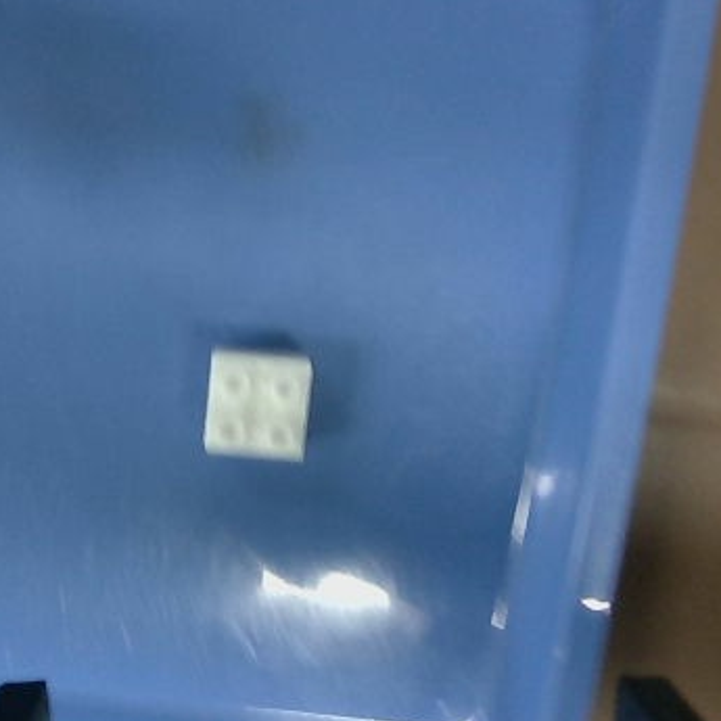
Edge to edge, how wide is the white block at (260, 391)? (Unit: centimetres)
3.3 cm
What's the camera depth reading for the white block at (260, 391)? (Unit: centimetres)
31.3 cm
